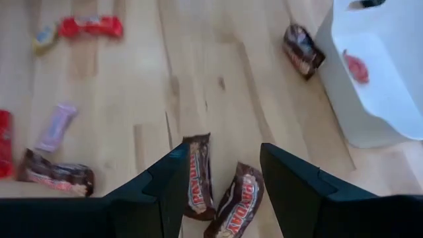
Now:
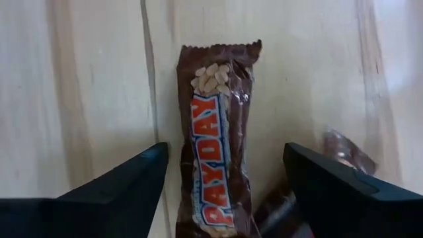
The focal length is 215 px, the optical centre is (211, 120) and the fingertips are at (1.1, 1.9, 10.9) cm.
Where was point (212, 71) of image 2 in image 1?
[193, 144]
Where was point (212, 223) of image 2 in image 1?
[196, 203]
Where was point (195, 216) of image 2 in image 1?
[189, 202]
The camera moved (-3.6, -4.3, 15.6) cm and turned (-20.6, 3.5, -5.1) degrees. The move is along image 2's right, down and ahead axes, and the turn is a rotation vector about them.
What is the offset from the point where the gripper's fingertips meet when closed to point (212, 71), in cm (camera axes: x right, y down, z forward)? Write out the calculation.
Match in image 1: (193, 144)
Lens distortion: small
Without the rotation = (193, 144) rotated by (20.6, -3.5, 5.1) degrees = (180, 63)
Shift in x = 180 − 212 = -32 px
Pixels from centre = 180 − 211 = -31 px
Depth = (focal length × move right − pixels from centre × move ahead) ÷ shift = (215 × (-3.6) − (-31) × 15.6) ÷ (-32) = (-774 − (-483.6)) ÷ (-32) = -290.4 ÷ (-32) = 9.1 cm
Right of the camera = (x − centre x) × depth ÷ focal length = (212 − 211) × 9.1 ÷ 215 = 0.0 cm
Down from the camera = (y − centre y) × depth ÷ focal length = (71 − 120) × 9.1 ÷ 215 = -2.1 cm
From the fingertips = (right, down, depth) − fingertips = (0.0, -2.1, 9.1) − (1.1, 1.9, 10.9) = (-1.1, -4.0, -1.8) cm
Between the fingers? no
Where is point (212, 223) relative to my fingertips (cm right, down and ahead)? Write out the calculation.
Match in image 1: (196, 203)
Lens distortion: small
Without the rotation = (196, 203) rotated by (20.6, -3.5, 5.1) degrees = (180, 120)
Shift in y = 120 − 223 = -103 px
Pixels from centre = 120 − 120 = 0 px
Depth = (focal length × move down − pixels from centre × move ahead) ÷ shift = (215 × (-4.3) − 0 × 15.6) ÷ (-103) = (-924.5 − 0) ÷ (-103) = -924.5 ÷ (-103) = 9.0 cm
Right of the camera = (x − centre x) × depth ÷ focal length = (212 − 211) × 9.0 ÷ 215 = 0.0 cm
Down from the camera = (y − centre y) × depth ÷ focal length = (223 − 120) × 9.0 ÷ 215 = 4.3 cm
From the fingertips = (right, down, depth) − fingertips = (0.0, 4.3, 9.0) − (1.1, 1.9, 10.9) = (-1.1, 2.4, -1.9) cm
Between the fingers? maybe
